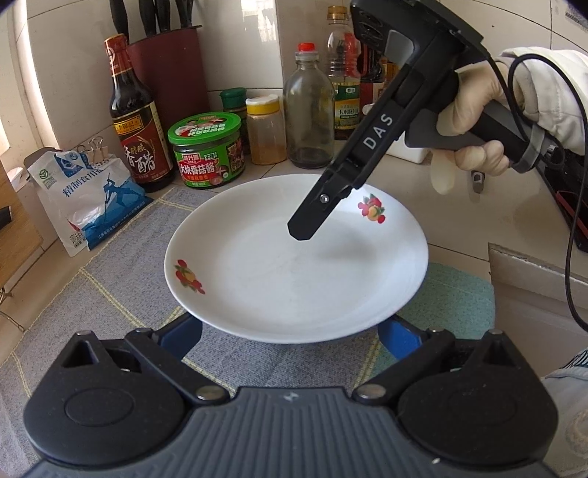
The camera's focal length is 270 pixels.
**Question:** Of pixel (x=106, y=326) and pixel (x=474, y=203), which lies nearer to the camera?
**Answer:** Pixel (x=106, y=326).

**Question:** Does the vinegar bottle at (x=138, y=128) sit beyond the 50 centimetres mark from the camera?
**Answer:** No.

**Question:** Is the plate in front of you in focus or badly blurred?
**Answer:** The plate is in focus, with its edges and floral decorations clearly visible.

**Question:** If I'm looking through this camera, how far away is pixel (x=452, y=43)?
**Answer:** 11.1 centimetres.

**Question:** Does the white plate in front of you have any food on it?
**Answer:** No, it's empty

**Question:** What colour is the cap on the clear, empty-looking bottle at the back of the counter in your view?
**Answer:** Red

